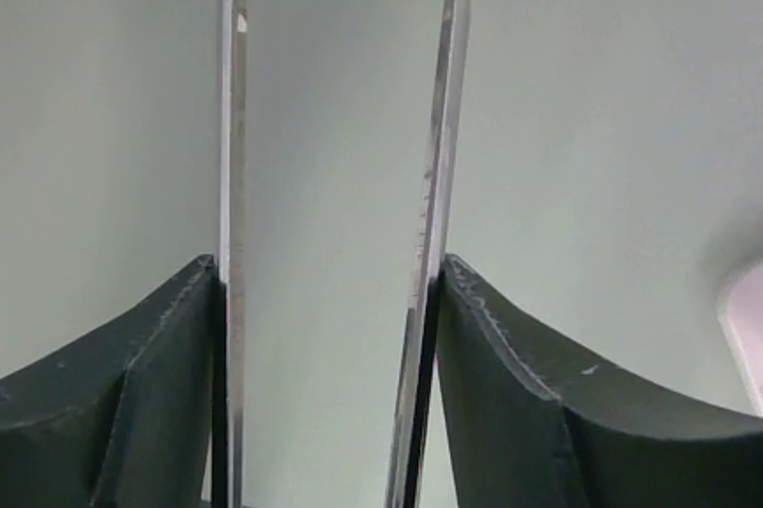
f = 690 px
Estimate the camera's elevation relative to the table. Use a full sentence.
The camera is 11.6 inches above the table.
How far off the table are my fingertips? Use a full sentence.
The tool tip's height over the table is 6.4 inches.
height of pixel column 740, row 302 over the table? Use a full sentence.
Pixel column 740, row 302 is 0.8 inches above the table.
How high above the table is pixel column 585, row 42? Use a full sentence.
Pixel column 585, row 42 is 0.0 inches above the table.
